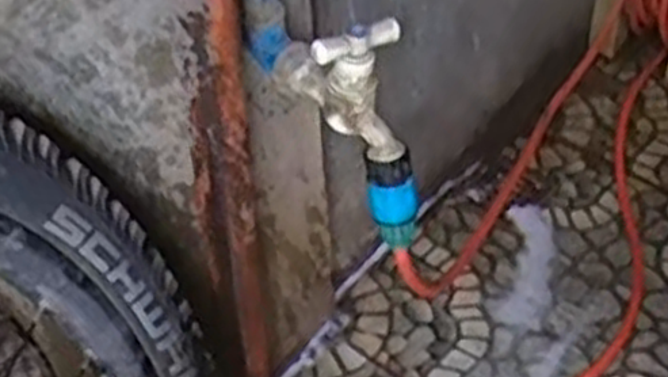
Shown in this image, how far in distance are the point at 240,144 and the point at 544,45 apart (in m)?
0.684

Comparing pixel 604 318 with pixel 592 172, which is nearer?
pixel 604 318

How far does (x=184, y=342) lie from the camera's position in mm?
653

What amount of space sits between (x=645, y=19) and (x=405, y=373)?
0.580 meters

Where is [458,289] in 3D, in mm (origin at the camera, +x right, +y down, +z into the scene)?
(135, 109, 1053)

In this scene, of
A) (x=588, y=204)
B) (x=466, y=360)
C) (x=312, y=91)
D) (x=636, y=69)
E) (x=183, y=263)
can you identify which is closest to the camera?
(x=312, y=91)

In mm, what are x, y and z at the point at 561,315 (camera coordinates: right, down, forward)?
(241, 134, 1032)

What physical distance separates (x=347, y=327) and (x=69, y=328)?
472 millimetres

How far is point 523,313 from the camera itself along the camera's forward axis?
3.399 feet

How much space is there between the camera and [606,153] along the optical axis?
1.189 m

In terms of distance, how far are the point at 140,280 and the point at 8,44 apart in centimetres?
16.4

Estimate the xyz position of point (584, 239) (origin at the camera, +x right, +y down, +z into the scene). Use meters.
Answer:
(0.281, 0.057, 1.095)

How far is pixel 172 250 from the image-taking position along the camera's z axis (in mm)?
742

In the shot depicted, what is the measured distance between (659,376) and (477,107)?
356 mm

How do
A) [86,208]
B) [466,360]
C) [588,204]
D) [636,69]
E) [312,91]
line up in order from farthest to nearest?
[636,69]
[588,204]
[466,360]
[312,91]
[86,208]

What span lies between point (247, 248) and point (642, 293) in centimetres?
51.8

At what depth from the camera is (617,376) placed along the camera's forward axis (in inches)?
37.89

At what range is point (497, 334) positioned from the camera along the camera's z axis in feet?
3.337

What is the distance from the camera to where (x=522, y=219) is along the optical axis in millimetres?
1126

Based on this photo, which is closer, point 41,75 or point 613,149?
point 41,75

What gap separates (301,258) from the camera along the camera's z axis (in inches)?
35.69

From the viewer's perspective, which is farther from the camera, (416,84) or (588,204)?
(588,204)

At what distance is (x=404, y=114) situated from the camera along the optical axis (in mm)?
1027
